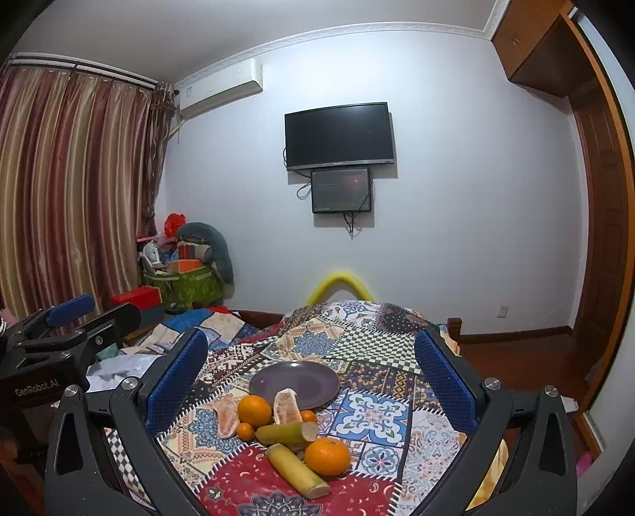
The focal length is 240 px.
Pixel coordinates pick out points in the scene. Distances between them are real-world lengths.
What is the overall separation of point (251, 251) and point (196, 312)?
29.43 inches

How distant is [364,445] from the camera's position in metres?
0.308

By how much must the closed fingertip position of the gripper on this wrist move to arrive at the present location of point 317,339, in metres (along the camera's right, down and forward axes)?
(0.022, 0.196, 0.598)

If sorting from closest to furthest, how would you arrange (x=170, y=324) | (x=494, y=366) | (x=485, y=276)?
(x=170, y=324) < (x=494, y=366) < (x=485, y=276)

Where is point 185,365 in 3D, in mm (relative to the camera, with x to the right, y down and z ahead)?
(-52, 43, 87)

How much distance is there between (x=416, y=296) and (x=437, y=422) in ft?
4.391

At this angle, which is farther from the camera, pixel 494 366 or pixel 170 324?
pixel 494 366

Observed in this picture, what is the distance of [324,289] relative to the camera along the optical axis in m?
1.733

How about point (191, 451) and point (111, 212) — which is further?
point (111, 212)

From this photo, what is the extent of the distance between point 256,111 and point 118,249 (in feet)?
5.062

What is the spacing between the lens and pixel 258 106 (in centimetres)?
163.3

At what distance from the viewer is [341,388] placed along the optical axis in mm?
472

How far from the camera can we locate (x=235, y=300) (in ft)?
6.566

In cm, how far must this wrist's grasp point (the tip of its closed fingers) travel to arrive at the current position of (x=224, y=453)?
33.8

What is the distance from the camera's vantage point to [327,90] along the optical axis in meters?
1.463

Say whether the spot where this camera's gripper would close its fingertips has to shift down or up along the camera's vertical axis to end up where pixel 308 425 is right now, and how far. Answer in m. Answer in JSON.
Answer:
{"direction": "down", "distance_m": 0.194}

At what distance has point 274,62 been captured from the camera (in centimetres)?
151.3

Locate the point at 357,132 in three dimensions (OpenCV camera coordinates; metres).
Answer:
(0.306, -0.847, 1.413)

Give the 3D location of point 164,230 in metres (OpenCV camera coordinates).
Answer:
(-1.363, -0.309, 2.009)

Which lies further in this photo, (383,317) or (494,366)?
(494,366)

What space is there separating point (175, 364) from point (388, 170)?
5.353ft

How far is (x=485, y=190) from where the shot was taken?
128.3 centimetres

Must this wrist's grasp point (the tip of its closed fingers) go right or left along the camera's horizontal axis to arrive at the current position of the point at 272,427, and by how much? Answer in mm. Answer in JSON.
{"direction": "left", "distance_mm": 61}

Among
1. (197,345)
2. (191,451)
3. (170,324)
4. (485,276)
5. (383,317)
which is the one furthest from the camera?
(485,276)

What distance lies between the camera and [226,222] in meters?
1.888

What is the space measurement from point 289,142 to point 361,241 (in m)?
0.842

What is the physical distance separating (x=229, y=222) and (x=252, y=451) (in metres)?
1.783
